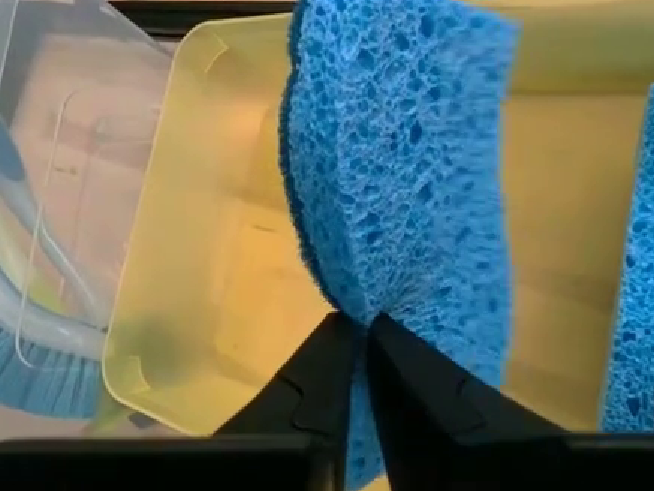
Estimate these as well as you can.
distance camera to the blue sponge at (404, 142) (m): 0.102
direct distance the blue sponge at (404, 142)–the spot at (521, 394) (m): 0.148
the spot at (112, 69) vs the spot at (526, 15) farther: spot at (112, 69)
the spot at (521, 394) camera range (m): 0.205
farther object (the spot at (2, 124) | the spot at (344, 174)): spot at (2, 124)
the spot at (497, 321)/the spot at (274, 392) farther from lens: spot at (497, 321)
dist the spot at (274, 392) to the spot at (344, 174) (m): 0.043
